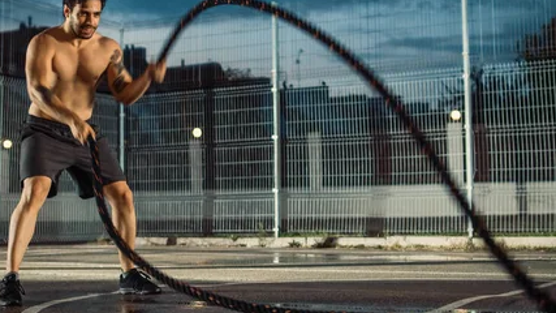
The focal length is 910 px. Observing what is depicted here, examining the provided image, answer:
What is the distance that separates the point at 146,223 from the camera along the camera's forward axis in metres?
16.7

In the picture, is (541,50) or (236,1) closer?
(236,1)

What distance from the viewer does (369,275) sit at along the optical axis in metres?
8.17

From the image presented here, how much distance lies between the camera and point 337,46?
158 inches

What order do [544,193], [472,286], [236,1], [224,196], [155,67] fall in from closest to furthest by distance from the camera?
[236,1] < [155,67] < [472,286] < [544,193] < [224,196]

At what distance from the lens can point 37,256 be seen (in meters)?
12.7

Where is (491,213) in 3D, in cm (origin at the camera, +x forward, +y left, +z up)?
(1354, -312, -83)

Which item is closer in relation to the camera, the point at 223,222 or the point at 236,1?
the point at 236,1

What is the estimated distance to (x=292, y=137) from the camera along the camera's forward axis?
1529 centimetres

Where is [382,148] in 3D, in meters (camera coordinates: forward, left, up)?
(14.47, -1.64, 0.13)

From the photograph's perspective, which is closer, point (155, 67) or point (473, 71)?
point (155, 67)

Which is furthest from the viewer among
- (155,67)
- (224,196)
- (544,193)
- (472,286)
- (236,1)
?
(224,196)

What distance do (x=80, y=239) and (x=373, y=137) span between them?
240 inches

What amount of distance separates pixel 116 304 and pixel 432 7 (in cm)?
978

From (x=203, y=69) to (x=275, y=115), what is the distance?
5.86 feet

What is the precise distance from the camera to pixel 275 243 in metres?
15.3

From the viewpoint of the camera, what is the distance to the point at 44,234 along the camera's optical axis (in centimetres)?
1638

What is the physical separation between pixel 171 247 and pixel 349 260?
17.5ft

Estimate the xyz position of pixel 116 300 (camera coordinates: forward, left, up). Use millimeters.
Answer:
(6001, 1061, -946)

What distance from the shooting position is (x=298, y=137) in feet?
50.0

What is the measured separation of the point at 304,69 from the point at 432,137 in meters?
2.57

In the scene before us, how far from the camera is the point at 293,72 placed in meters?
15.4

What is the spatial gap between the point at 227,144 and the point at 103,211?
11276mm
